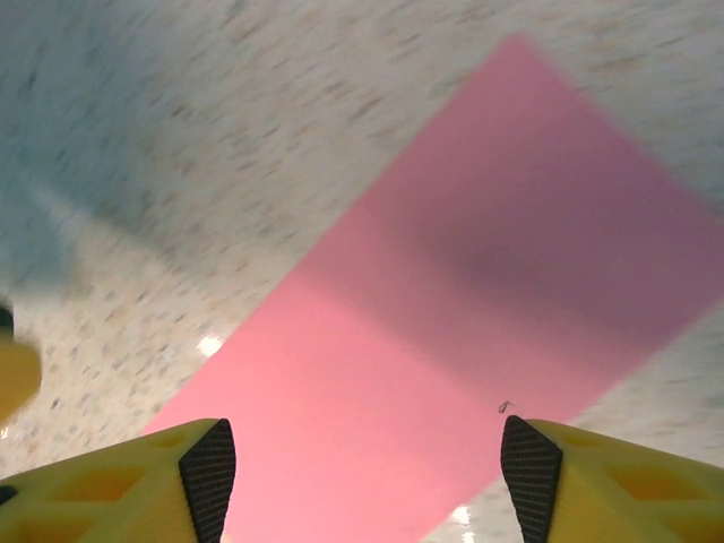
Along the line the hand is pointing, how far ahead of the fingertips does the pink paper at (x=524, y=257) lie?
Estimated 56 millimeters.
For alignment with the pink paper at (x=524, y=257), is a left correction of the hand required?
nope
